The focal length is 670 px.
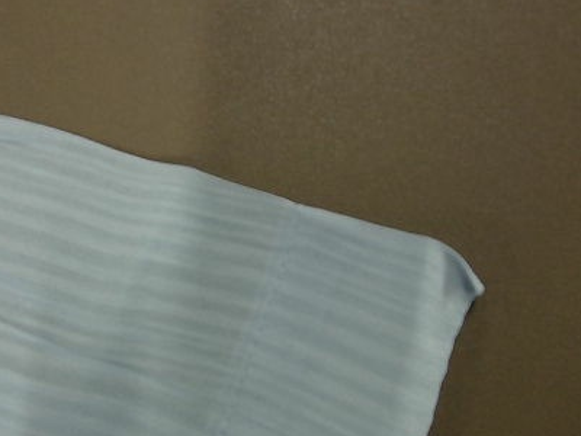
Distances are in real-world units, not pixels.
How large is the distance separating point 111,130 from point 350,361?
0.255 ft

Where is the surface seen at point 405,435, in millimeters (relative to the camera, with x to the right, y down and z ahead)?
(26, 49, 150)

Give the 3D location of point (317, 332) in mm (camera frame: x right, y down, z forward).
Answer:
(6, 26, 153)

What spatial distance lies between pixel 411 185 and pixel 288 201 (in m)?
0.029

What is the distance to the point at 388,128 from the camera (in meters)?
0.159

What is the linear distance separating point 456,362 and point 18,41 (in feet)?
0.419

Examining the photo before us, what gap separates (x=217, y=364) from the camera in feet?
0.501

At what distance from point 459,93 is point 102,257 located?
0.300ft

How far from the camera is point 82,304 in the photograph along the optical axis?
6.08 inches

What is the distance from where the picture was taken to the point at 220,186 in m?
0.157

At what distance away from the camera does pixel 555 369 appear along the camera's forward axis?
5.97 inches

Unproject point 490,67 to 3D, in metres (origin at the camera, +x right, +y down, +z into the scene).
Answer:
(0.046, -0.035, 0.160)

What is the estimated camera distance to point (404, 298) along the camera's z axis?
15.3 cm

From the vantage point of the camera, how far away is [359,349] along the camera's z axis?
15.2 centimetres

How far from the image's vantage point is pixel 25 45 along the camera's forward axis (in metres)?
0.162

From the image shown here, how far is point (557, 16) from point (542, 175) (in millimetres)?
37

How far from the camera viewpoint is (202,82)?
16.0 cm

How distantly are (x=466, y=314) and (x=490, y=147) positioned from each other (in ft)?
0.127
